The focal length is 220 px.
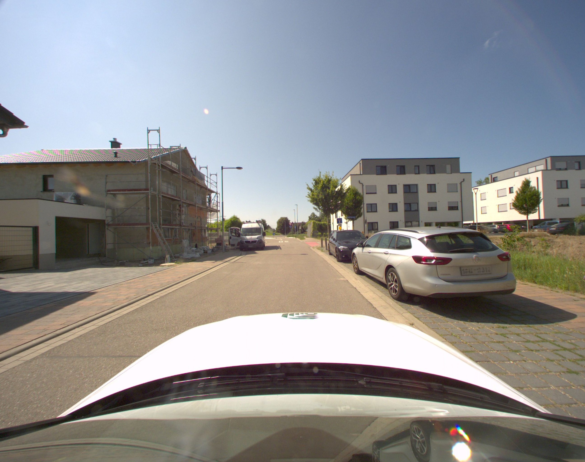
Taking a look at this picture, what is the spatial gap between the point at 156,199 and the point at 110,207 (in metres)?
3.12

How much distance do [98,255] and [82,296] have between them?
11.4 metres

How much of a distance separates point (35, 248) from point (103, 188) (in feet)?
17.8

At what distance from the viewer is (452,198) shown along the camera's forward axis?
34351mm

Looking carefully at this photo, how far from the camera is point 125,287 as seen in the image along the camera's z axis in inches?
240

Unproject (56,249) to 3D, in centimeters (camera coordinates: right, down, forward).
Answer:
(-1136, 93, 1036)

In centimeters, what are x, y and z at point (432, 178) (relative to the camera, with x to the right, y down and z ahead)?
(2124, -796, 3428)

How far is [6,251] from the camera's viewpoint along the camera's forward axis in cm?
965

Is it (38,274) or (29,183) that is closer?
(38,274)

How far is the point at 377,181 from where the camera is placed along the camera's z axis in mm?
33907

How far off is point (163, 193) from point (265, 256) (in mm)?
7798

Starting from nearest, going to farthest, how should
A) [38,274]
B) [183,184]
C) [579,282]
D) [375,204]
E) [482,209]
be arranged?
[579,282], [38,274], [183,184], [375,204], [482,209]

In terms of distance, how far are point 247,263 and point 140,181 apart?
939 cm

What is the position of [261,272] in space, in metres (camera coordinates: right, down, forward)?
(-1.30, 1.59, 8.18)

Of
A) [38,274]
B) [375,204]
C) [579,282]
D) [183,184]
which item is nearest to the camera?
[579,282]

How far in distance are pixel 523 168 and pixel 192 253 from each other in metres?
55.2

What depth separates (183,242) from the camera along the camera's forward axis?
16.3 metres

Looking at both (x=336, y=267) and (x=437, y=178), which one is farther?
(x=437, y=178)

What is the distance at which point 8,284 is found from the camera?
22.0ft

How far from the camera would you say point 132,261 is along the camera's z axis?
13.5 m

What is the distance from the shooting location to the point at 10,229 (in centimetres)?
969

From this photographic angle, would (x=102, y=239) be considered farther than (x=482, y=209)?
No

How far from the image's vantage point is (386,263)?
484 cm
